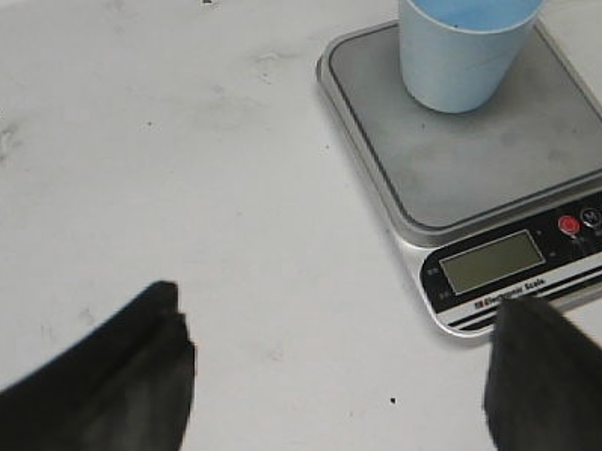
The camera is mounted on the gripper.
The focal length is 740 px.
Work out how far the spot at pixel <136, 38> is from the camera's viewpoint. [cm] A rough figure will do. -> The depth is 50 centimeters.
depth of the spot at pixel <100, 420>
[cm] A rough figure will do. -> About 9 centimeters.
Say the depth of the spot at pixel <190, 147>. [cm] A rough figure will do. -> I'd estimate 46 centimeters.
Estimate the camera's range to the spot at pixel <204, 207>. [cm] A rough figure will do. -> About 44 centimeters.
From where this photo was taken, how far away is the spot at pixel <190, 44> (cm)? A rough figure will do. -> 50 centimeters from the camera.
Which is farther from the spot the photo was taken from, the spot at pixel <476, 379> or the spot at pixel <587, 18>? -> The spot at pixel <587, 18>.
